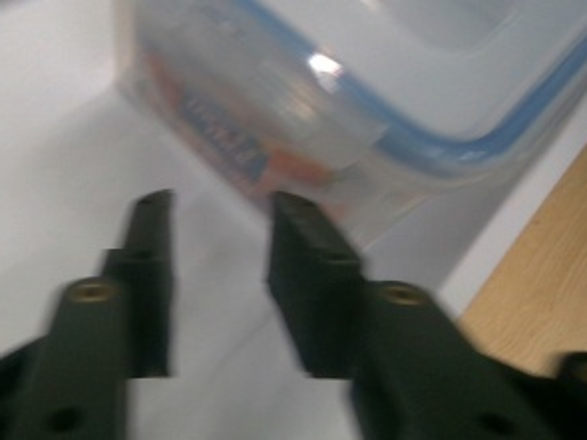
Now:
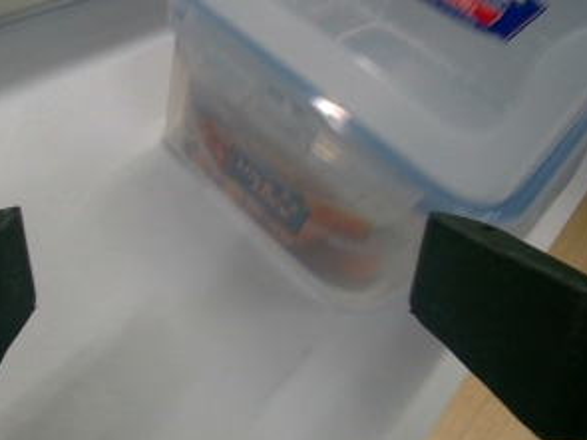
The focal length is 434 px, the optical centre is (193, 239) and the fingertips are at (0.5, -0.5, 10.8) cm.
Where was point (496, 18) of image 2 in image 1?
out of view
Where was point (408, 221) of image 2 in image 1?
[372, 165]
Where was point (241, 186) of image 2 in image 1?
[196, 130]
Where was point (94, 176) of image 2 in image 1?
[35, 126]
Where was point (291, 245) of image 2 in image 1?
[252, 196]
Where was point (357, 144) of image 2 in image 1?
[304, 74]
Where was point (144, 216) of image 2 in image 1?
[90, 168]
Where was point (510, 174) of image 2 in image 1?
[498, 100]
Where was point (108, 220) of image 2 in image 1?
[50, 174]
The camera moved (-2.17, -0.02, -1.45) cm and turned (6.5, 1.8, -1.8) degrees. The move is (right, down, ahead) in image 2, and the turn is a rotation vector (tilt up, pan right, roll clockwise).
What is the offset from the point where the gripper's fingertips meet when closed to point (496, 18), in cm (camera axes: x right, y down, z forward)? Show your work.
In image 1: out of view, so can't triangulate
Depth ≈ 15.3 cm
Right of the camera ≈ 10.8 cm
Down from the camera ≈ -7.9 cm
Offset = (right, down, depth) - fingertips = (10.8, -7.9, 15.3) - (0.5, -0.5, 10.8) = (10.3, -7.4, 4.5) cm
Is that point where the fingertips would close? no
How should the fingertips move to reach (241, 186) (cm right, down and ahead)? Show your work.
In image 1: (196, 130)
Lens distortion: small
Without the rotation = (196, 130) rotated by (-6.5, -1.8, 1.8) degrees = (185, 181)
Shift in x = 185 - 241 = -56 px
Pixels from centre = 185 - 193 = -8 px
Depth = (focal length * move right - pixels from centre * move ahead) / shift = (434 * (-2.17) - (-8) * (-1.45)) / (-56) = (-941.78 - 11.6) / (-56) = -953.38 / (-56) = 17.0 cm
Right of the camera = (x - centre x) * depth / focal length = (241 - 193) * 17.0 / 434 = 1.9 cm
Down from the camera = (y - centre y) * depth / focal length = (186 - 239) * 17.0 / 434 = -2.1 cm
Offset = (right, down, depth) - fingertips = (1.9, -2.1, 17.0) - (0.5, -0.5, 10.8) = (1.4, -1.6, 6.2) cm
Is that point where the fingertips would close? no
